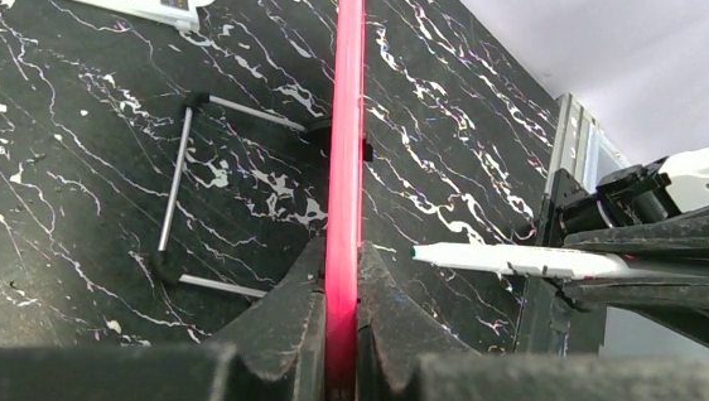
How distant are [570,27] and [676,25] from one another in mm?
137

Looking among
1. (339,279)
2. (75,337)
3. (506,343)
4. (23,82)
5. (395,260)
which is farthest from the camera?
(506,343)

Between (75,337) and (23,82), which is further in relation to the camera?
(23,82)

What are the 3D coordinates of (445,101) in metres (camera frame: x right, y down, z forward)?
(0.109, -0.118, 0.648)

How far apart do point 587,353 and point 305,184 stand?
377 mm

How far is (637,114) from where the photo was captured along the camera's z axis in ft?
2.783

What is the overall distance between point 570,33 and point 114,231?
709 mm

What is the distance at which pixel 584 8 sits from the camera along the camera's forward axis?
0.770m

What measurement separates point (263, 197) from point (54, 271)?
0.519ft

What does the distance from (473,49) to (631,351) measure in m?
0.433

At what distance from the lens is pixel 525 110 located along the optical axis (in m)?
0.767

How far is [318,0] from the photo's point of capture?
1.899 ft

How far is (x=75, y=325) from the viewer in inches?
12.12

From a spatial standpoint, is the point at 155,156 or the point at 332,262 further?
the point at 155,156

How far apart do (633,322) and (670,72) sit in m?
0.369

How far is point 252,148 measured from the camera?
44.0 centimetres

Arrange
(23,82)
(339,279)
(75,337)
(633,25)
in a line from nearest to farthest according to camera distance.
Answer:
(339,279)
(75,337)
(23,82)
(633,25)

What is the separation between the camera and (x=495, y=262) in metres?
0.183

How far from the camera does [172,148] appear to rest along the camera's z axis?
1.295 feet

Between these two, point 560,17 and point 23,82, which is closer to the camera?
point 23,82

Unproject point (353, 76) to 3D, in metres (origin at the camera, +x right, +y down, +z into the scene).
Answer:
(0.000, -0.029, 0.127)

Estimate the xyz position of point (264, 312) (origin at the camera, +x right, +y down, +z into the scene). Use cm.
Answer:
(-1.5, 1.9, 9.3)

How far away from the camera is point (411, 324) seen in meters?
0.087
